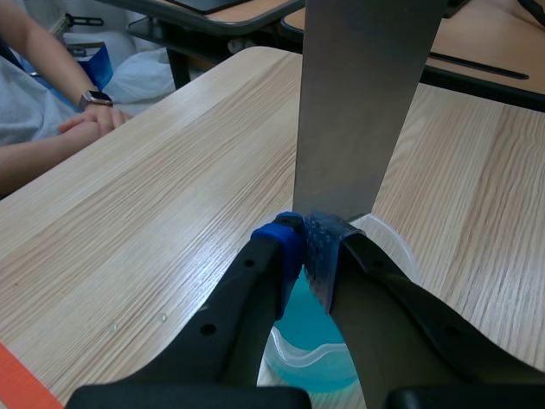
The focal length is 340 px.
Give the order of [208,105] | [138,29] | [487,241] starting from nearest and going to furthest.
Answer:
1. [487,241]
2. [208,105]
3. [138,29]

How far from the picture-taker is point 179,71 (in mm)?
1327

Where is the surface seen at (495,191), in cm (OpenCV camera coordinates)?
(22.0, -1.3, 33.1)

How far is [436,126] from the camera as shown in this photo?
0.411 meters

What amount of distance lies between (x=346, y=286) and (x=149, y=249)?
0.792 feet

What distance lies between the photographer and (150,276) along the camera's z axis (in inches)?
10.82

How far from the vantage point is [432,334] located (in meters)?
0.061

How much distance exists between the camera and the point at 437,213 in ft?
1.028

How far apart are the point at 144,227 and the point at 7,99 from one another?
0.454 m

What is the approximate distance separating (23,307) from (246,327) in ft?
0.884

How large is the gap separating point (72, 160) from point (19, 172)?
0.638 feet

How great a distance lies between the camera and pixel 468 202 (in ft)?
1.056

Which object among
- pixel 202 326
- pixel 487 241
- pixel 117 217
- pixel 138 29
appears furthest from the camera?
pixel 138 29

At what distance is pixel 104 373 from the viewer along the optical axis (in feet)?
0.734

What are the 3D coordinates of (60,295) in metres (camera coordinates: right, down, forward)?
(-0.167, 0.071, 0.265)

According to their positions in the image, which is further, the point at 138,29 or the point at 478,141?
the point at 138,29

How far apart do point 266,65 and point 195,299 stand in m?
0.403

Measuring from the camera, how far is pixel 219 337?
0.063m

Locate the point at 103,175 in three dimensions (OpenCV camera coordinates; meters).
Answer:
(-0.180, -0.031, 0.363)

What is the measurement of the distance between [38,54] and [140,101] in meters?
1.132

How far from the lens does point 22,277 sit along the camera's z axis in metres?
0.278

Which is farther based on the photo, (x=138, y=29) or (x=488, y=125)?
(x=138, y=29)

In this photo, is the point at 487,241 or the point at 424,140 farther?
the point at 424,140
